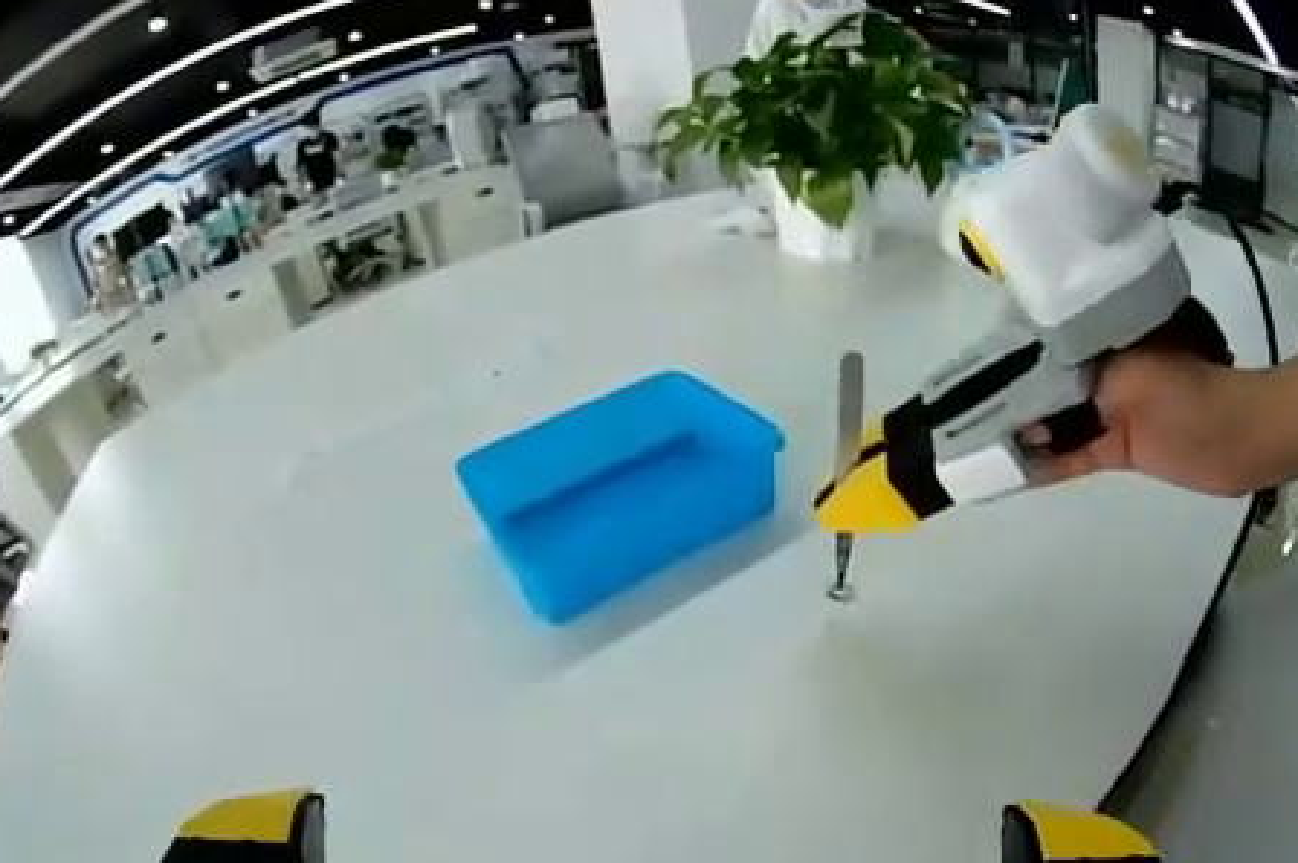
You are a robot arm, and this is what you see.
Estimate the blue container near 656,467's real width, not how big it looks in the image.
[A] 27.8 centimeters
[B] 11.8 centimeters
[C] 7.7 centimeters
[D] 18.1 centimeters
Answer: D
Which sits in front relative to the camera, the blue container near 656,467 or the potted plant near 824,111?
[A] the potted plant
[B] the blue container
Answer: B
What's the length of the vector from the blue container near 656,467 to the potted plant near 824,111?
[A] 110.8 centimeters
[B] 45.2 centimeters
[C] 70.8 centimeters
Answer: B
